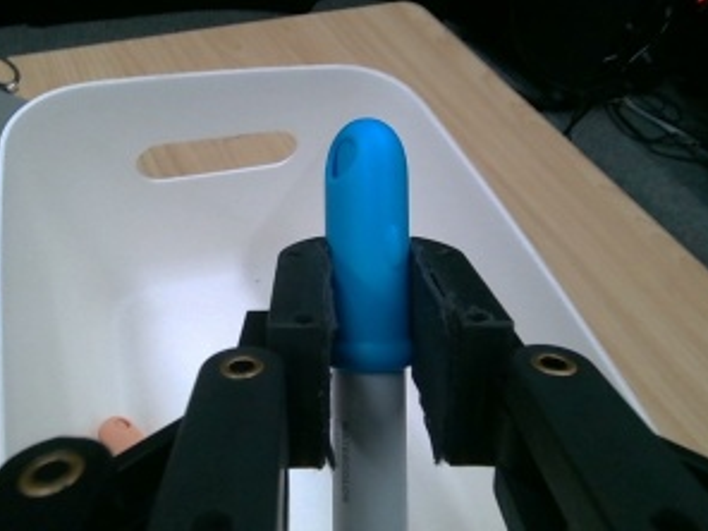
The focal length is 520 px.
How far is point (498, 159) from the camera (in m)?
0.46
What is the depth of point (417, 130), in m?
0.25
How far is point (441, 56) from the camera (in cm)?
54.3
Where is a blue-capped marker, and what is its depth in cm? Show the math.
Location: (364, 166)
Opposite edges: (329, 245), (407, 244)
Size in pixels = √((407 - 329)² + (245 - 244)²) = 78 px
Physical size ≈ 1.5 cm
Distance from the camera = focal length × physical size / size in pixels = 520 × 1.5 / 78 = 10.0 cm
